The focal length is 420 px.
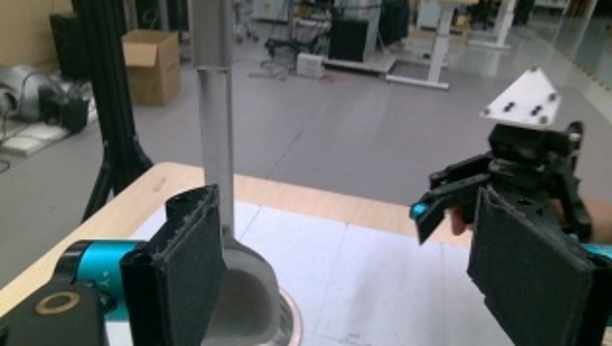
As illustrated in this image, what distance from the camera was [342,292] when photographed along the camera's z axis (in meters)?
0.46

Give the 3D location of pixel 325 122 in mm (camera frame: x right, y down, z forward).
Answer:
(114, -291, 2474)

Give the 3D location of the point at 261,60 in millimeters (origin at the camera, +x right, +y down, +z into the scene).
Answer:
(-364, -917, 3500)

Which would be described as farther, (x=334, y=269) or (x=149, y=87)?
(x=149, y=87)

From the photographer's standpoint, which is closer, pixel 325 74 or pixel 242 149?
pixel 242 149

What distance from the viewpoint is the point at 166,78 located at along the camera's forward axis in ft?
8.25

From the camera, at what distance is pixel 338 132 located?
2.36 m

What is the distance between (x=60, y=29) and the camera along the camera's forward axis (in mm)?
2610

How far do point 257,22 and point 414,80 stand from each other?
2.12m

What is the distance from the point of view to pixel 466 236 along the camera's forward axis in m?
0.57

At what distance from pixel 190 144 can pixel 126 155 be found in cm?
75.6

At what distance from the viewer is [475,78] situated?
353.5 centimetres

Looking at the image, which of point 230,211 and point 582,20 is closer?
point 230,211

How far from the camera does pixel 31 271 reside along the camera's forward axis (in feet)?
1.55

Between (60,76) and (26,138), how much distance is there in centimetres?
99.9

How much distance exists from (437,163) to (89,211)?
1575 mm

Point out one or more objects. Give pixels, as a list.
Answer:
- spoon (244, 277)

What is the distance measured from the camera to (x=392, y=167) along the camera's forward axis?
204.3 cm
